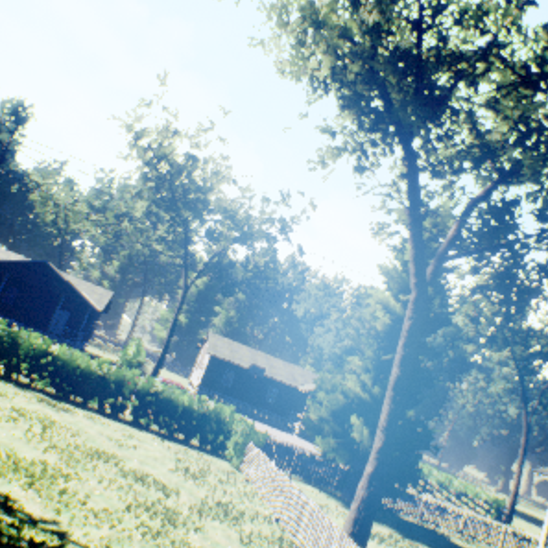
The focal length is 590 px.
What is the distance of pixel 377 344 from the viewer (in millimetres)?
31543

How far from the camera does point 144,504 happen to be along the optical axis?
15.6 meters

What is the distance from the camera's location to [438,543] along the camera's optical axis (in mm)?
27676

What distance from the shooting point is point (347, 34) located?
1807cm

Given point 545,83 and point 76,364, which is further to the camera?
point 76,364

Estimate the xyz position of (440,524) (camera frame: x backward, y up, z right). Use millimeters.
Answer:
(-32352, -13330, 8886)

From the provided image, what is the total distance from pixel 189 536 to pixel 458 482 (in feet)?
155

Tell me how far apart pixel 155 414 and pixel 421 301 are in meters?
15.0

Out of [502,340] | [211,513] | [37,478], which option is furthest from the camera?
[502,340]

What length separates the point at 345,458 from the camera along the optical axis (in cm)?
2877

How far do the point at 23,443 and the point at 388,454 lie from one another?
10.5m

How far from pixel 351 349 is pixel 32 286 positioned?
136 feet

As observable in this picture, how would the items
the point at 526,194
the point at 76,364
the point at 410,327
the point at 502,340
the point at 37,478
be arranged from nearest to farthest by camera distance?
the point at 37,478 < the point at 410,327 < the point at 526,194 < the point at 76,364 < the point at 502,340

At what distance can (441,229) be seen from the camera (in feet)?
79.9

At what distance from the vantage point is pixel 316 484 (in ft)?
102

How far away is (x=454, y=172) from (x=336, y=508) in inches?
598

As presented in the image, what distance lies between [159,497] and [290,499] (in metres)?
4.32

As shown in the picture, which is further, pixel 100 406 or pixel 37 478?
pixel 100 406

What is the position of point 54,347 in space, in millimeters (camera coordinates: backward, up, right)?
(-27929, -3397, -10262)

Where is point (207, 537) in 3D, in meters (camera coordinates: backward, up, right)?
(-14.93, -6.45, -1.63)

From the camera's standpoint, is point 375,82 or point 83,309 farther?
point 83,309

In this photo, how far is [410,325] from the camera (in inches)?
727

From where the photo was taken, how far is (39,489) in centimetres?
1350
